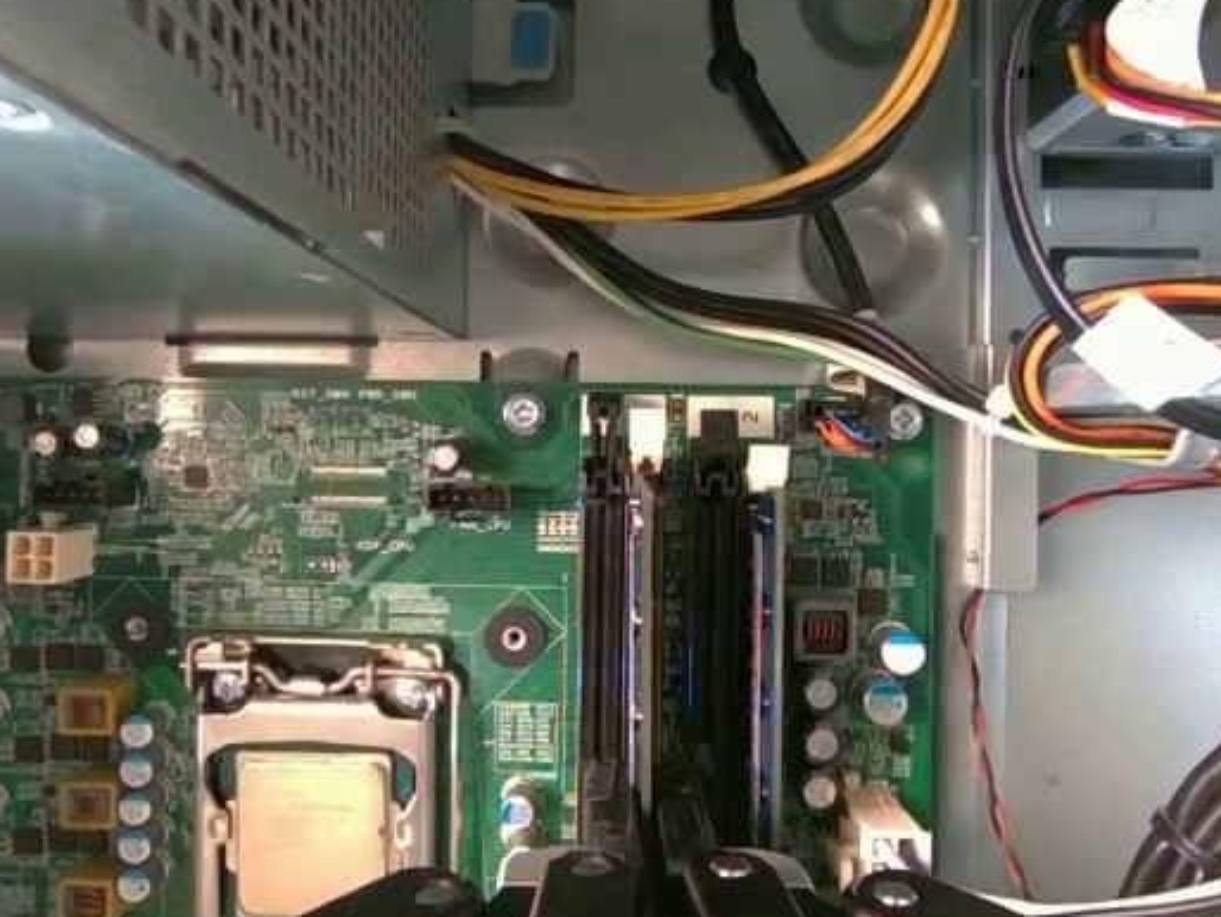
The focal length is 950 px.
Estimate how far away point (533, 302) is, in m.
0.19
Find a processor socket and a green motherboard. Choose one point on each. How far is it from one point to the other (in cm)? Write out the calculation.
Processor socket: at (317, 799), depth ≈ 17.8 cm
Green motherboard: at (352, 542), depth ≈ 18.4 cm
Difference across the image ≈ 4.8 cm
Depth difference = 18.4 − 17.8 = 0.6 cm
Straight-line distance = √(difference across the image² + depth difference²) = √(4.8² + 0.6²) = 4.8 cm
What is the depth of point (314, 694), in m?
0.18
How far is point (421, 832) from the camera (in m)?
0.18
